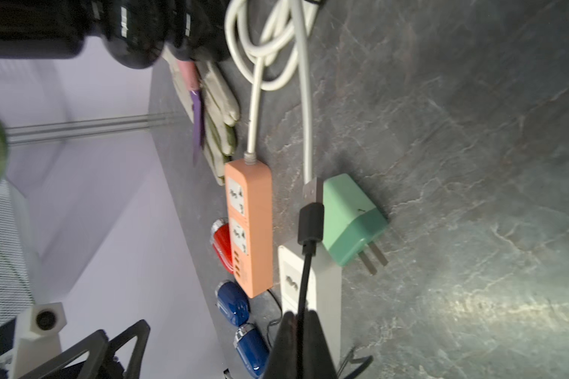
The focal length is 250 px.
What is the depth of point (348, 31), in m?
0.16
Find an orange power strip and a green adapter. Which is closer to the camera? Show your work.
Orange power strip: pixel (248, 179), depth ≈ 25.2 cm
Green adapter: pixel (356, 223), depth ≈ 15.8 cm
Depths: 15.8 < 25.2
Closer: green adapter
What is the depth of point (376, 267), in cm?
18.5
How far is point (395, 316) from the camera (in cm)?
18.2
